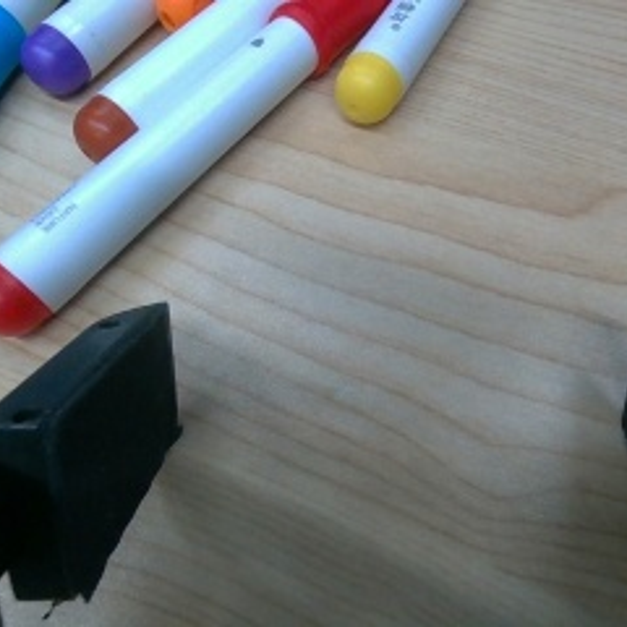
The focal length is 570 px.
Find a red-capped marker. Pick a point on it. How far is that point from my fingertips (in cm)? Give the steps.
Where the fingertips would meet: at (388, 346), depth ≈ 11.2 cm
Red-capped marker: at (27, 280), depth ≈ 10.2 cm
Forward = object depth - fingertip depth = 10.2 - 11.2 = -1.0 cm
Right of the fingertips ≈ -6.6 cm
Down from the fingertips ≈ -1.2 cm
Straight-line distance = sqrt(forward^2 + right^2 + down^2) = sqrt((-1.0)^2 + (-6.6)^2 + (-1.2)^2) = 6.8 cm
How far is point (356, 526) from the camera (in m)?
0.095
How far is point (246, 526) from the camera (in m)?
0.095
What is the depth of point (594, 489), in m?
0.097
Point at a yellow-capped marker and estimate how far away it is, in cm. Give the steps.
Position in the image: (380, 71)
Opposite edges: (369, 33), (420, 70)
Apparent size = sqrt((420 - 369)^2 + (70 - 33)^2) = 63 px
True size ≈ 1.4 cm
Depth = focal length * true size / apparent size = 570 * 1.4 / 63 = 12.7 cm
